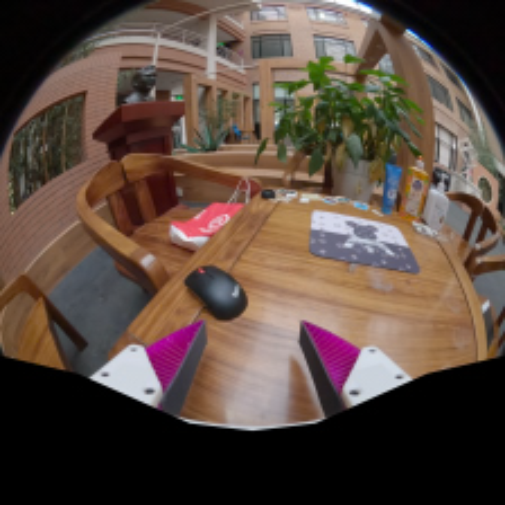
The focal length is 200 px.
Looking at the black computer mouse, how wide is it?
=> 0.051 metres
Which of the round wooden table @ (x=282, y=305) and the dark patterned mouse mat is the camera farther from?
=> the dark patterned mouse mat
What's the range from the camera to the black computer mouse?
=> 0.249 metres
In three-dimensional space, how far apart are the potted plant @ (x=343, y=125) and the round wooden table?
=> 0.918 metres
